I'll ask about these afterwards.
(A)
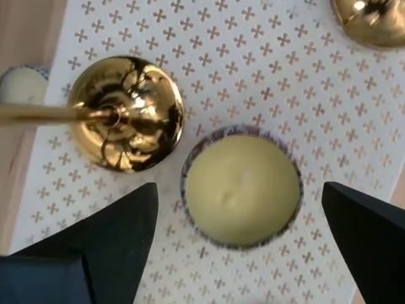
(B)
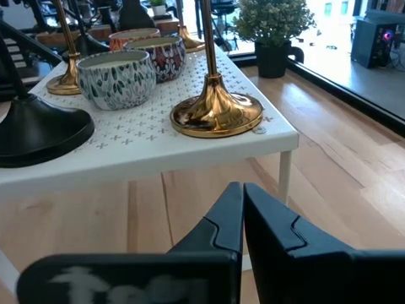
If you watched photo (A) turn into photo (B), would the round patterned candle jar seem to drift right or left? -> Left.
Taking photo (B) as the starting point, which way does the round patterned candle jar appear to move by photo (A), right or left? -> Right.
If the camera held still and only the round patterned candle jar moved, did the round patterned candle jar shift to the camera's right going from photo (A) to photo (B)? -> No.
